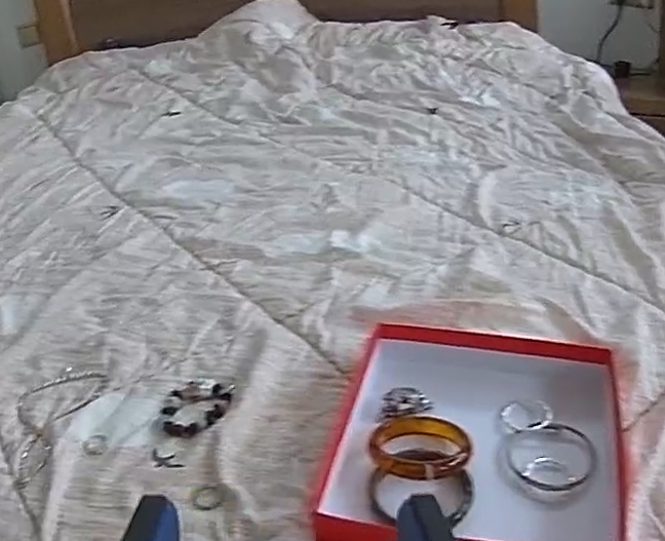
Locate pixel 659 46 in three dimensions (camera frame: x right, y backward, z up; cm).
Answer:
(109.8, -182.2, 77.5)

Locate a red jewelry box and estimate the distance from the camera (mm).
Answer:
(605, 466), 418 mm

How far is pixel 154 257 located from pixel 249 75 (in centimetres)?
75.8

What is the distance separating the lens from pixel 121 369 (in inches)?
21.85

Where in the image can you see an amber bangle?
(421, 448)

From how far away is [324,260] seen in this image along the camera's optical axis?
0.695m

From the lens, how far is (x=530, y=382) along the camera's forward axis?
507mm

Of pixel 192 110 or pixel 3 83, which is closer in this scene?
pixel 192 110

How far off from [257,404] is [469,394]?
17.4cm

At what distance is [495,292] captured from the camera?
598mm

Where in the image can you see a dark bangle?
(385, 502)

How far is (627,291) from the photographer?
0.602 m

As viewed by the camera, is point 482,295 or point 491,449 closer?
point 491,449

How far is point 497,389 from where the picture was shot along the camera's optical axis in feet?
1.650

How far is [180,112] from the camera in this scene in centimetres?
124.0

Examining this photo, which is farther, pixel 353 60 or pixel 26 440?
pixel 353 60

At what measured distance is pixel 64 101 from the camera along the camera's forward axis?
138.9 cm

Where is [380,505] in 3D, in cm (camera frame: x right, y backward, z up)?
(3.4, -40.7, -15.9)

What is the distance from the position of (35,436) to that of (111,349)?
0.122 m

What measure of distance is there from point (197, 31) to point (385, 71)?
2.674 feet
